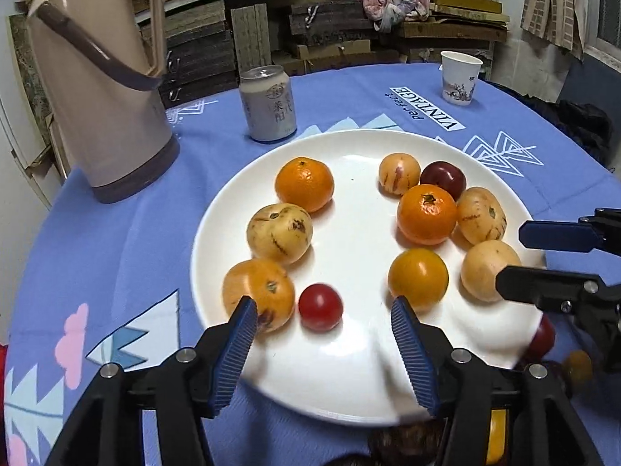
**Question:** Ranking the objects by how close they appear to the image's bottom edge, closest first, does the tan fruit located at x=279, y=231 rank above the small red tomato located at x=319, y=303?
A. yes
B. no
**Answer:** B.

**Question:** Compared with the tan fruit located at x=279, y=231, does the small red tomato located at x=319, y=303 have more room between it and the photo's top edge?
A. no
B. yes
**Answer:** B.

